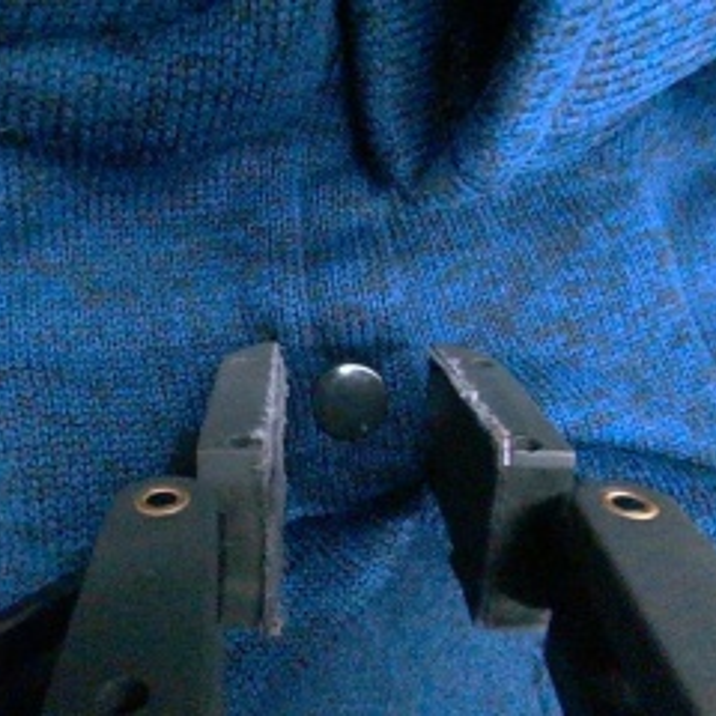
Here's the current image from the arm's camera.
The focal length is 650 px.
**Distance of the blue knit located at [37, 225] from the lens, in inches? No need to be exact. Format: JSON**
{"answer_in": 4}

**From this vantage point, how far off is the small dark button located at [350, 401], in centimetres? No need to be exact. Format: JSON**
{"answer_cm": 10}

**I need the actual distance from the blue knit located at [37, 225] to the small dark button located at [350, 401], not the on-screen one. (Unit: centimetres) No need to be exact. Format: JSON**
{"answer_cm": 6}

